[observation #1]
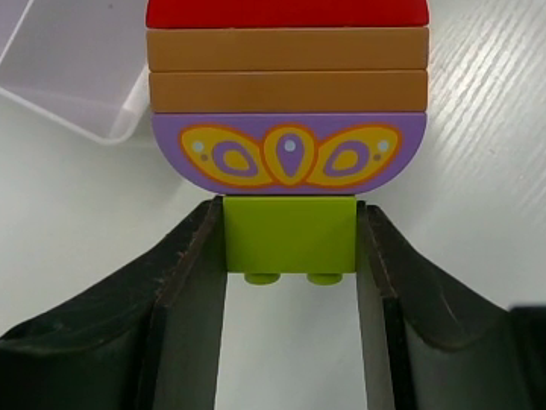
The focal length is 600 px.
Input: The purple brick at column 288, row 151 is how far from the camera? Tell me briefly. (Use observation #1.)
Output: Looks like 13.6 centimeters.
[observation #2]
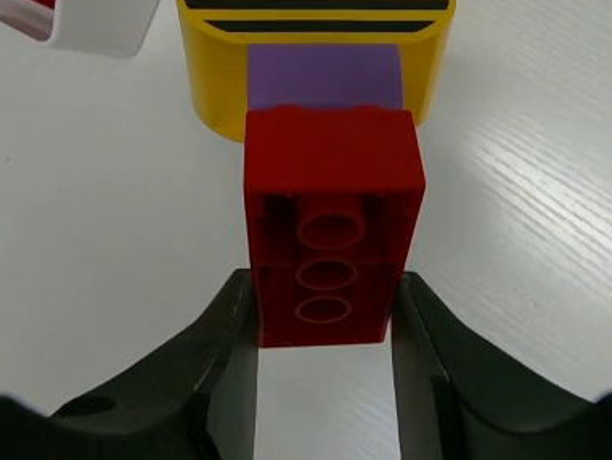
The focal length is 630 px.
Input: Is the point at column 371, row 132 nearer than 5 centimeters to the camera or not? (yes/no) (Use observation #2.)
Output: no
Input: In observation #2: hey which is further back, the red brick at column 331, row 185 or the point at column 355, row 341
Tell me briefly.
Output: The point at column 355, row 341 is further away.
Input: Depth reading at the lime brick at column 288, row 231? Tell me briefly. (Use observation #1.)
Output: Looks like 14.5 centimeters.
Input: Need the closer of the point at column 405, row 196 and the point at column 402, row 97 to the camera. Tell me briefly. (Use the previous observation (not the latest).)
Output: The point at column 402, row 97 is closest.
